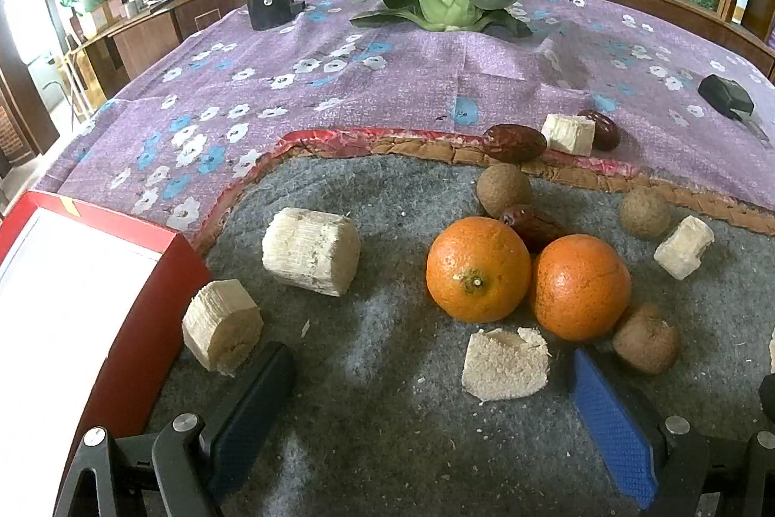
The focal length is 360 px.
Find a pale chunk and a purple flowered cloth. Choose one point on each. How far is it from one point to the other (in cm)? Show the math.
Pale chunk: pixel (309, 249), depth ≈ 11.2 cm
Purple flowered cloth: pixel (191, 124), depth ≈ 21.4 cm
Difference across the image ≈ 16.7 cm
Depth difference = 21.4 − 11.2 = 10.2 cm
Distance = √(difference across the image² + depth difference²) = √(16.7² + 10.2²) = 19.6 cm
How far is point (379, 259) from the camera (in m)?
0.134
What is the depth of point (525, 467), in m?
0.092
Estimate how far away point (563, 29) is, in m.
0.315
